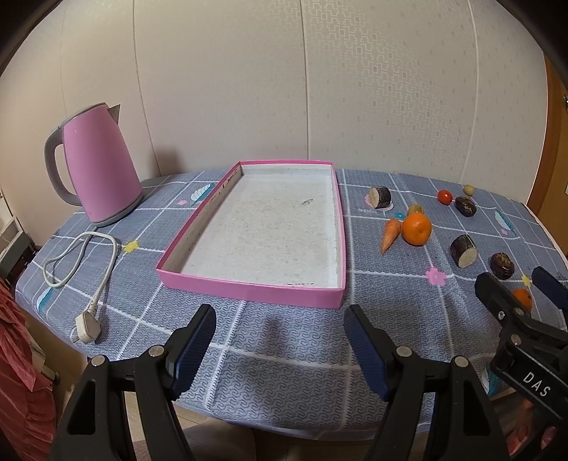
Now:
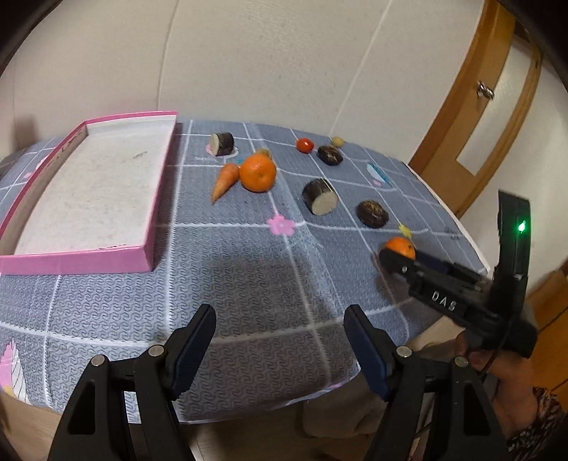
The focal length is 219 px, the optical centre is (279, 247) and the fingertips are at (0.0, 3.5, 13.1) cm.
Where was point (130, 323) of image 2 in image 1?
[317, 349]
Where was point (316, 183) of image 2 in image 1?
[462, 239]
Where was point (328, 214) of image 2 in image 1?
[469, 267]
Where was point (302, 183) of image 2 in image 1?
[448, 236]
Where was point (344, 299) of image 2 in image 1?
[477, 342]
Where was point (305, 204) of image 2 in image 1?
[453, 257]
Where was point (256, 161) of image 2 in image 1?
[416, 219]
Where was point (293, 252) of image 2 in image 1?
[445, 300]
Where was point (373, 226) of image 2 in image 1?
[502, 277]
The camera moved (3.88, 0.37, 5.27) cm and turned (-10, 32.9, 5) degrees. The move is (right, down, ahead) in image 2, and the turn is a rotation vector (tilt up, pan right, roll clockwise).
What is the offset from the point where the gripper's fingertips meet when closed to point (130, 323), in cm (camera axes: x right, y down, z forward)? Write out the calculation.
Same point in image 1: (317, 349)
Lens distortion: too large to triangulate
Estimated depth: about 11.3 cm
Right of the camera: about -9.9 cm
Down from the camera: about 5.1 cm
From the fingertips = (right, down, depth) - fingertips = (-9.9, 5.1, 11.3) - (0.0, 3.5, 13.1) = (-9.9, 1.6, -1.8) cm
If I closed now, would that point be between the fingertips? no
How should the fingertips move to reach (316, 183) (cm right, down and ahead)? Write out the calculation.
Same point in image 1: (462, 239)
Lens distortion: large, but it mostly cancels out here
Corrected for the turn = (462, 239) rotated by (10, -32.9, -5) degrees = (305, 198)
Parallax in y = 198 - 183 = 15 px
Pixels from centre = 198 - 247 = -49 px
Depth = (focal length * move down - pixels from centre * move ahead) / parallax = (219 * 0.37 - (-49) * 5.27) / 15 = (81.03 - (-258.23)) / 15 = 339.26 / 15 = 22.6 cm
Right of the camera: about 4.0 cm
Down from the camera: about -6.9 cm
From the fingertips = (right, down, depth) - fingertips = (4.0, -6.9, 22.6) - (0.0, 3.5, 13.1) = (4.0, -10.4, 9.5) cm
If I closed now, would that point be between the fingertips? no
